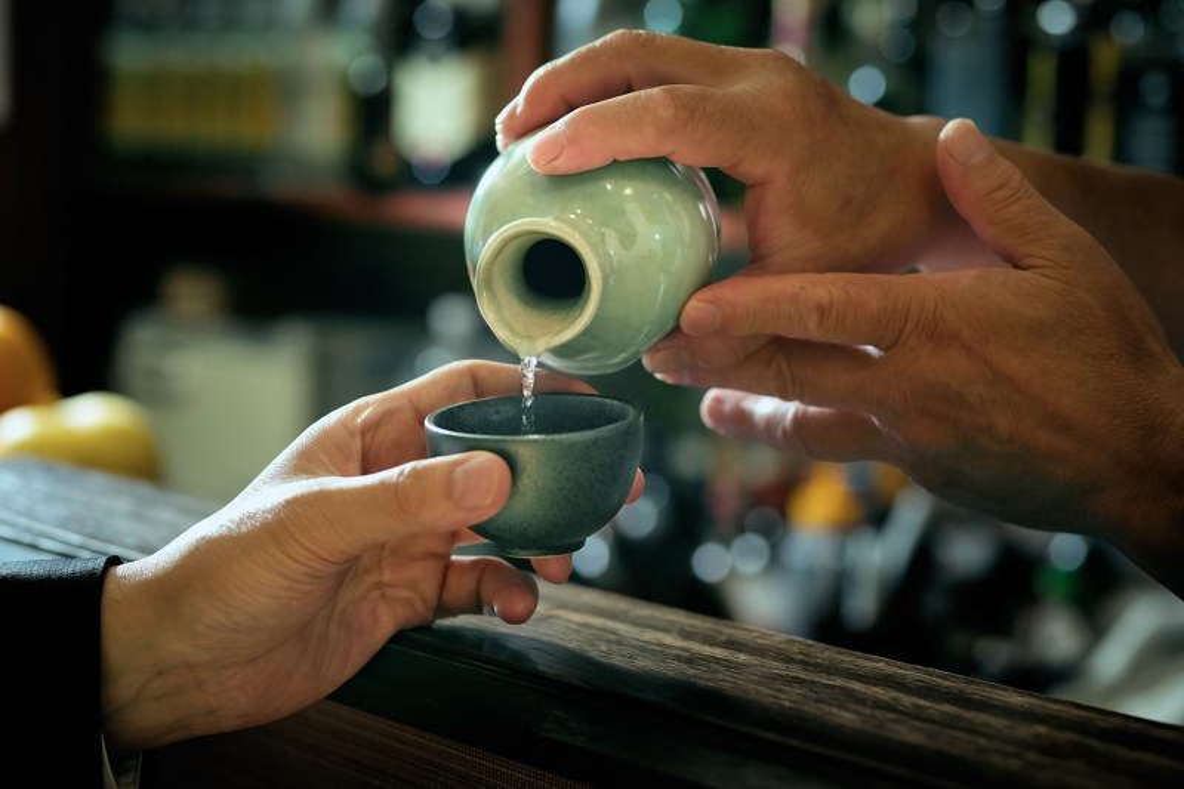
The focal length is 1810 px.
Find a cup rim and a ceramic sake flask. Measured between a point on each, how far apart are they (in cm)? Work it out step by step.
Cup rim: at (536, 435), depth ≈ 50.9 cm
Ceramic sake flask: at (589, 256), depth ≈ 54.4 cm
Offset across the image ≈ 5.5 cm
Depth offset = 54.4 − 50.9 = 3.5 cm
Distance = √(offset across the image² + depth offset²) = √(5.5² + 3.5²) = 6.5 cm
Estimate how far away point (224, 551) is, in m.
0.517
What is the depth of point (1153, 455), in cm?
61.1
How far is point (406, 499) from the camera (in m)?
0.493
